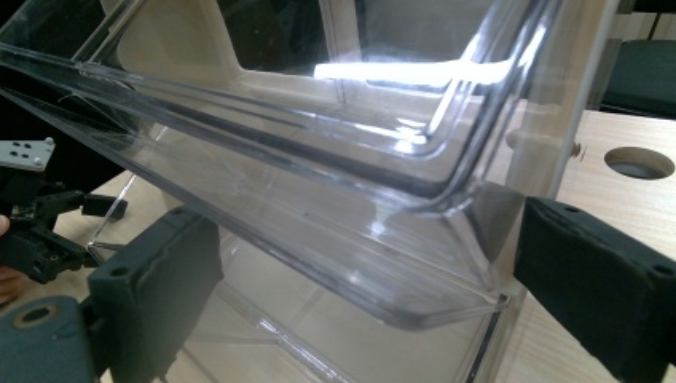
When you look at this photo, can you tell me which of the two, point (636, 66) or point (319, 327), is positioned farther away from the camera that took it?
point (636, 66)
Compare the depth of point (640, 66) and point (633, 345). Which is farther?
point (640, 66)
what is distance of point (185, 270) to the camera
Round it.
3 in
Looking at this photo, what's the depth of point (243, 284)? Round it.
12 in
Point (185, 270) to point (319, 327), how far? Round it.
8 in
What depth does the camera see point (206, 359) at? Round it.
10 in
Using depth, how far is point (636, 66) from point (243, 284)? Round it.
46 in
